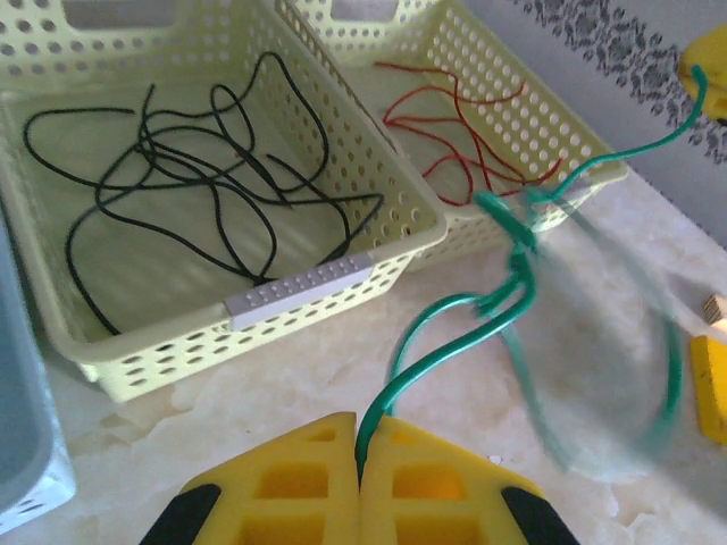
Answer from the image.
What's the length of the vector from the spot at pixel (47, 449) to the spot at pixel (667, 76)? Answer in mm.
701 mm

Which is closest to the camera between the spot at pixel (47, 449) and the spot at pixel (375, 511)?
the spot at pixel (375, 511)

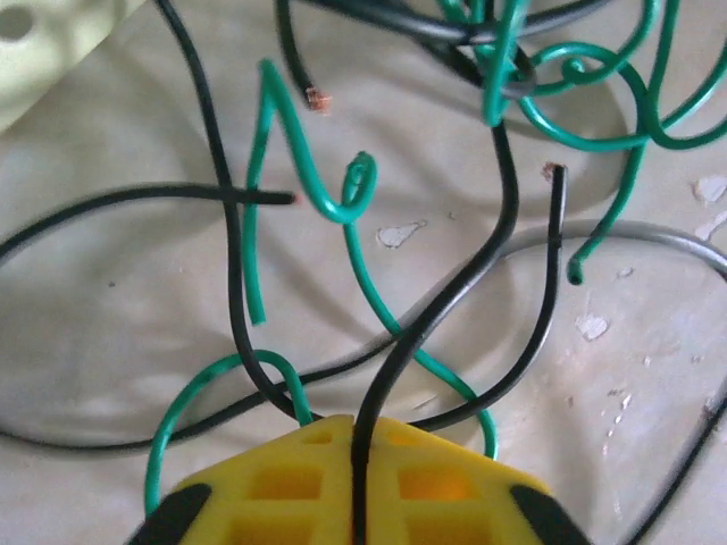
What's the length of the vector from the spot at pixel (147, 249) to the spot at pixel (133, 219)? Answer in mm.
8 mm

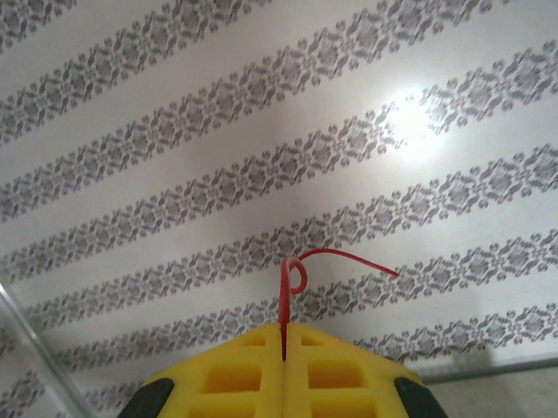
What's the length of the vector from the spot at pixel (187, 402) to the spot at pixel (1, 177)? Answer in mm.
854 mm

